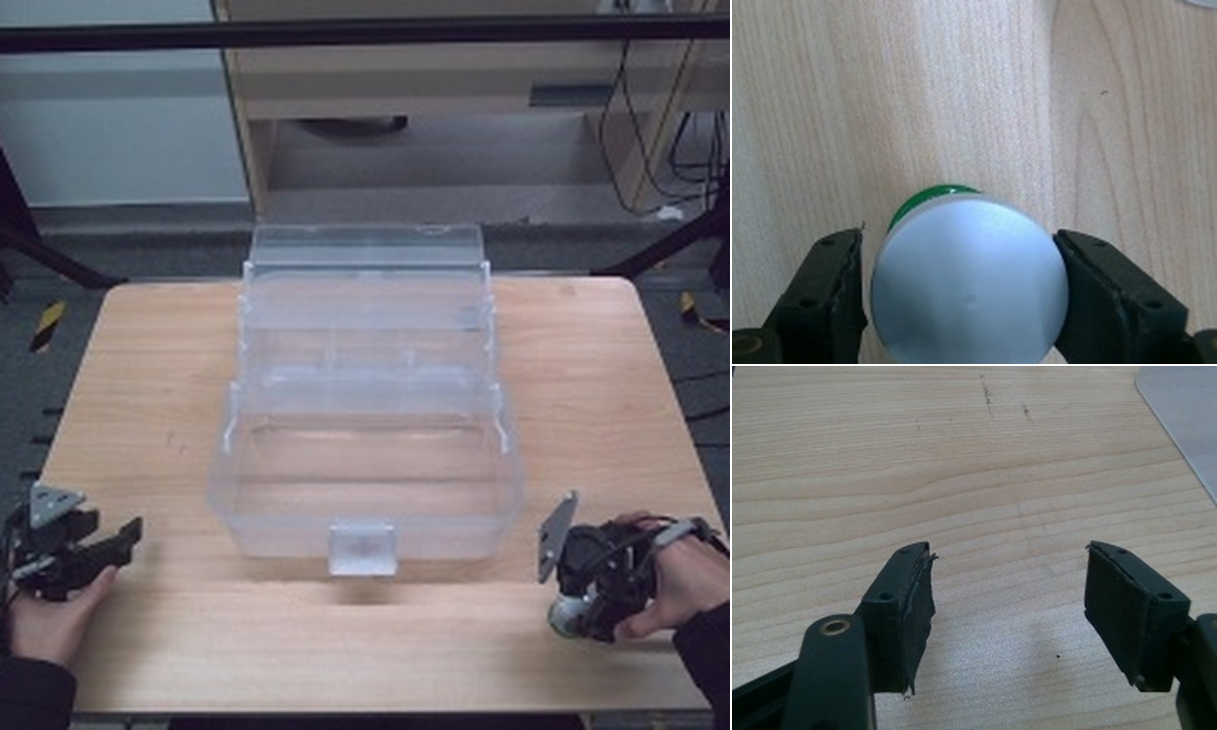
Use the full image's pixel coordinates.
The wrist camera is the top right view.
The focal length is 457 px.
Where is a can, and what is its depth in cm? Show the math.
Location: (970, 293)
Opposite edges: (871, 291), (1066, 291)
Size in the image = 1066 − 871 = 195 px
Real size ≈ 3.8 cm
Distance from the camera = focal length × real size / size in the image = 457 × 3.8 / 195 = 8.9 cm
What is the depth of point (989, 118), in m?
0.137
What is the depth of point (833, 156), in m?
0.138
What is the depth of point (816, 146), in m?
0.138
